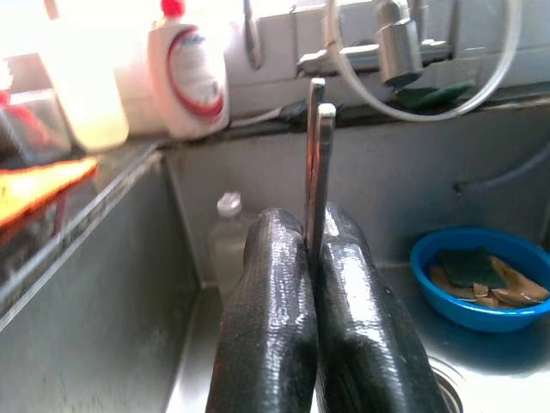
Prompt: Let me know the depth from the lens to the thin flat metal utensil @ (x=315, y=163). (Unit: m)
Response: 0.065

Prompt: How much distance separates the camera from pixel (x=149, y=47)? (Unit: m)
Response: 0.377

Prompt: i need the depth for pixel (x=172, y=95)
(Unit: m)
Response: 0.392

